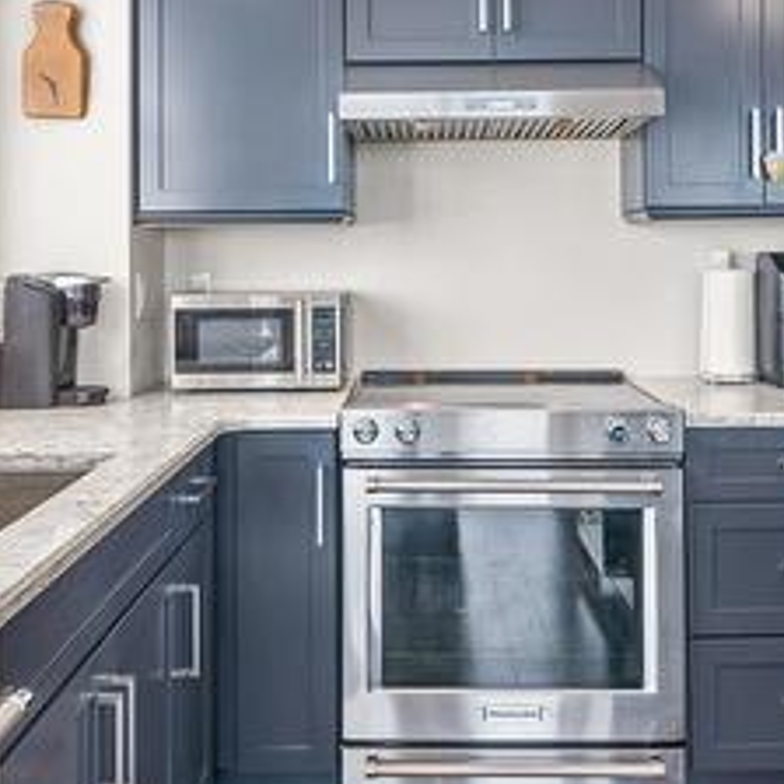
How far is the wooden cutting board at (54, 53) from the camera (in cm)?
276.0
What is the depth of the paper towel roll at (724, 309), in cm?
293.0
